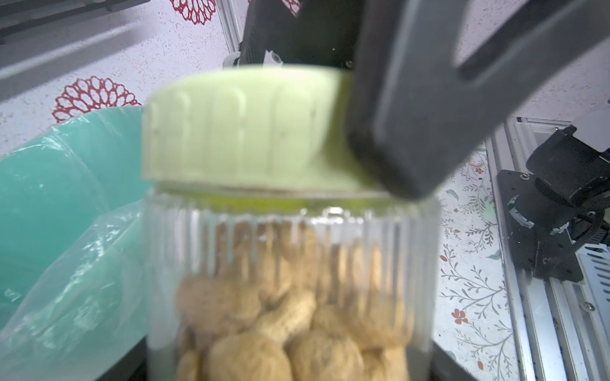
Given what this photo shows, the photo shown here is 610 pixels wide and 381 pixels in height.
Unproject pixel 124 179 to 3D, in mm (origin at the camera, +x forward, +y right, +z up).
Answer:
(272, -211, 10)

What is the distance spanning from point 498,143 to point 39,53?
918 millimetres

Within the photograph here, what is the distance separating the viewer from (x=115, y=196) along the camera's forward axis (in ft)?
0.876

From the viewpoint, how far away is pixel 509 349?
0.873ft

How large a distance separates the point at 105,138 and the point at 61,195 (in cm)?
7.3

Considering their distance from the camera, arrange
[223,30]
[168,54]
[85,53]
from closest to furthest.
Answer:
1. [85,53]
2. [168,54]
3. [223,30]

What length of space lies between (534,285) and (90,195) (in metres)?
0.602

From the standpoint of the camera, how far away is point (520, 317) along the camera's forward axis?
286mm

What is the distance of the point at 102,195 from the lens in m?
0.257

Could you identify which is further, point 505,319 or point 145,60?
point 145,60

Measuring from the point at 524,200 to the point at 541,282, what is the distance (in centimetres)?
12.8

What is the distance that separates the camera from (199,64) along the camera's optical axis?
2.119 ft

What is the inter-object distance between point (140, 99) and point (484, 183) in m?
0.783

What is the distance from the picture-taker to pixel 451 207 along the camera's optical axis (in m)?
0.402

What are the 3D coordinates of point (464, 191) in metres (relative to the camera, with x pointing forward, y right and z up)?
(0.421, 0.345, -0.007)

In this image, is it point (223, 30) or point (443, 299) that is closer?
point (443, 299)

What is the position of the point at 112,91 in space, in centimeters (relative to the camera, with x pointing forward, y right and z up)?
(46.5, -38.6, 19.8)

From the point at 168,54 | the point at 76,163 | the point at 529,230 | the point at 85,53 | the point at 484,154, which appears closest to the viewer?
the point at 76,163

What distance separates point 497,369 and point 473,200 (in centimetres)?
25.7

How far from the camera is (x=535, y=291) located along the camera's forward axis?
30.3cm

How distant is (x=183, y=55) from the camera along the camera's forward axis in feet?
1.960

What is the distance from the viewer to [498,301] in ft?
0.985

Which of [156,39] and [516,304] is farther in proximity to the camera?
[156,39]
